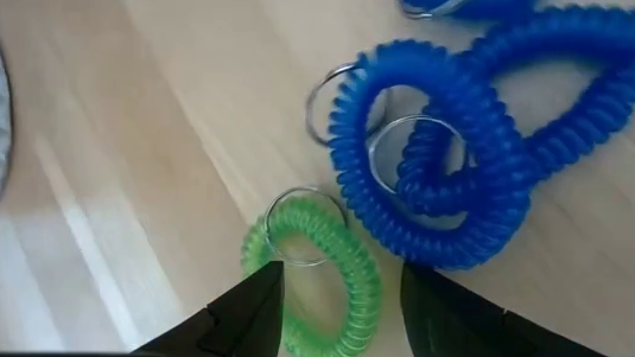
- When the twisted blue keychain at pixel (613, 34) is moved to the pale green spring keychain at pixel (297, 216), does it go right or left in the photo?
- Left.
- in the picture, is the pale green spring keychain at pixel (297, 216) down or up relative to the twisted blue keychain at pixel (613, 34)?
- Down.
- Does moving the pale green spring keychain at pixel (297, 216) to where the twisted blue keychain at pixel (613, 34) is mean moving it farther from the camera or closer to the camera?
- Closer.
